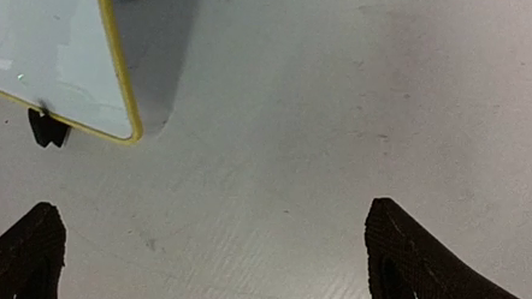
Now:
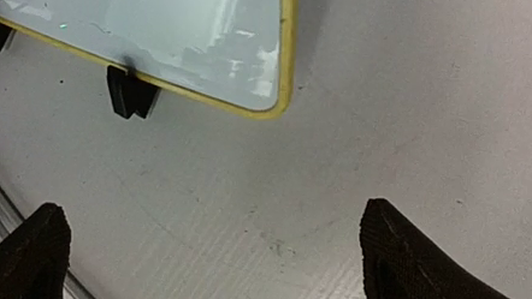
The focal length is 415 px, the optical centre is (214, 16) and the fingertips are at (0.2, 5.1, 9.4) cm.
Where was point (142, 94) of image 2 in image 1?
[55, 129]
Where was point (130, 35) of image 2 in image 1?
[39, 86]
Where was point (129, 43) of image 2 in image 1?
[39, 92]
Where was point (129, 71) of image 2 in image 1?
[44, 112]
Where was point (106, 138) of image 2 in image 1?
[35, 164]
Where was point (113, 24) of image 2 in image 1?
[28, 78]
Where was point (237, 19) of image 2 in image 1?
[95, 75]
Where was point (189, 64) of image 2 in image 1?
[76, 106]
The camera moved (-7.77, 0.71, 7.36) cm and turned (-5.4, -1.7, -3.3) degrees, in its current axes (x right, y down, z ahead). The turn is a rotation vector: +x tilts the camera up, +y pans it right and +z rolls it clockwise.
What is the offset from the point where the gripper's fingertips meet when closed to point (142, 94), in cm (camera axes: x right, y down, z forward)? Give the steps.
Match in image 1: (55, 129)
Lens distortion: too large to triangulate
Depth ≈ 24.3 cm
Right of the camera ≈ -4.3 cm
Down from the camera ≈ 4.7 cm
Offset = (right, down, depth) − fingertips = (-4.3, 4.7, 24.3) − (0.2, 5.1, 9.4) = (-4.5, -0.4, 14.9) cm
If I closed now, would that point be between the fingertips? no
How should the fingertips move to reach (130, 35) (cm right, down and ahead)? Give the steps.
Match in image 1: (39, 86)
Lens distortion: too large to triangulate
Depth ≈ 21.7 cm
Right of the camera = (x − centre x) × depth / focal length = (130 − 214) × 21.7 / 415 = -4.4 cm
Down from the camera = (y − centre y) × depth / focal length = (35 − 16) × 21.7 / 415 = 1.0 cm
Offset = (right, down, depth) − fingertips = (-4.4, 1.0, 21.7) − (0.2, 5.1, 9.4) = (-4.6, -4.1, 12.3) cm
If I closed now, would that point be between the fingertips? no
